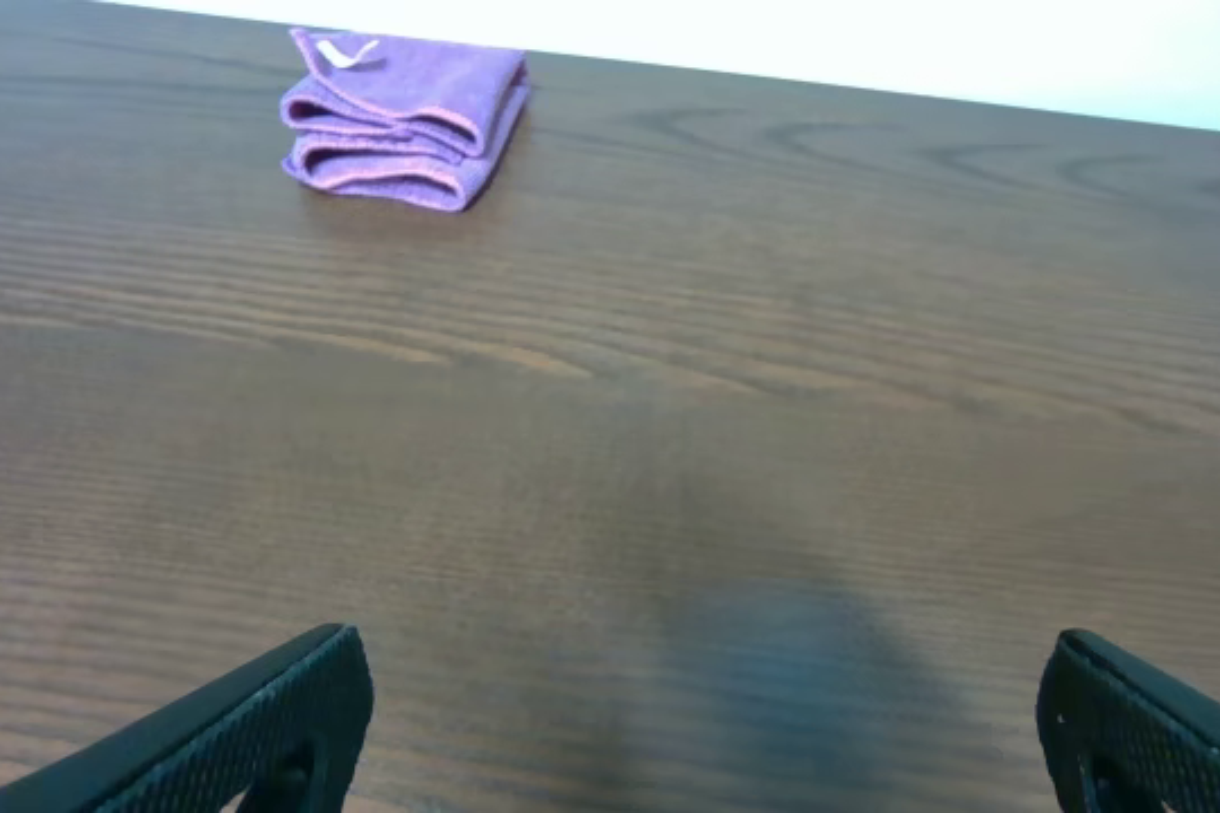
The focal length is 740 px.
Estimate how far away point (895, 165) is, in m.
0.48
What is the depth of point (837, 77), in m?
0.58
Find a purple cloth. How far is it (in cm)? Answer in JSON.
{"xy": [405, 120], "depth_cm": 37.8}
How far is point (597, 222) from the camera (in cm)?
40.2
